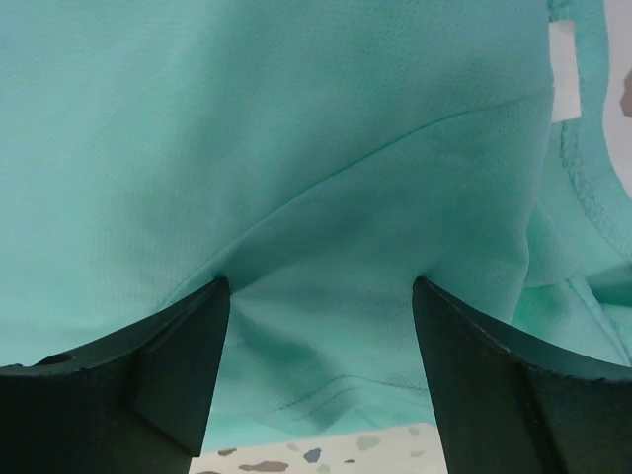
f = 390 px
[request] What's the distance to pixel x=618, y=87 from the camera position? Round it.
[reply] 0.11 meters
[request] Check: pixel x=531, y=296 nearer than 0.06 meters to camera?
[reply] Nope
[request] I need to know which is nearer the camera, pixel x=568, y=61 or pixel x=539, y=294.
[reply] Pixel x=568, y=61
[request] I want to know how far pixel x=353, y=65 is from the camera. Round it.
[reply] 0.11 meters
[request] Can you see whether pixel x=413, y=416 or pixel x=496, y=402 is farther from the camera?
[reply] Pixel x=413, y=416
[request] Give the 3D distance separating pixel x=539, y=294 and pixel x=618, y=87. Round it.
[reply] 0.07 meters
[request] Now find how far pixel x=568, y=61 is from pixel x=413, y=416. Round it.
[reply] 0.15 meters
